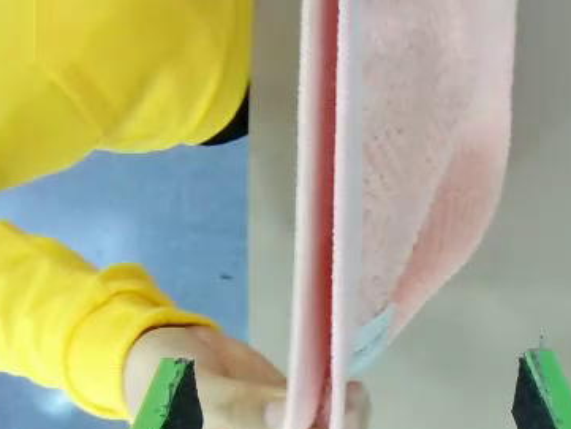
Could you estimate how far the surface at (3, 382) is from the camera? Roughly is fine. Reply in plain English.
The camera is 284 cm from the surface at (3, 382).
Could you estimate how far the surface at (141, 173) is from the camera? Roughly is fine. Reply in plain English.
The camera is 198 cm from the surface at (141, 173).
Could you estimate how far the surface at (48, 315) is from the camera? Roughly is fine. Reply in plain English.
The camera is 36 cm from the surface at (48, 315).
Could you estimate how far the surface at (108, 48) is from the camera? Roughly is fine. Reply in plain English.
The camera is 50 cm from the surface at (108, 48).
